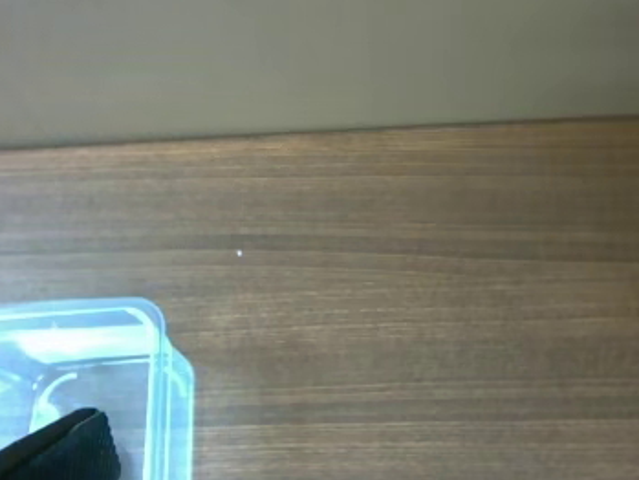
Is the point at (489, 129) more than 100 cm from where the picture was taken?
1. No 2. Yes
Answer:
1
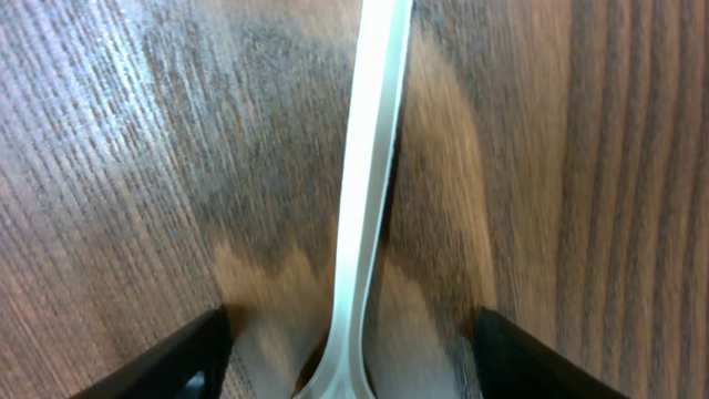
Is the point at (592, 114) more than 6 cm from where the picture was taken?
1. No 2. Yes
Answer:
2
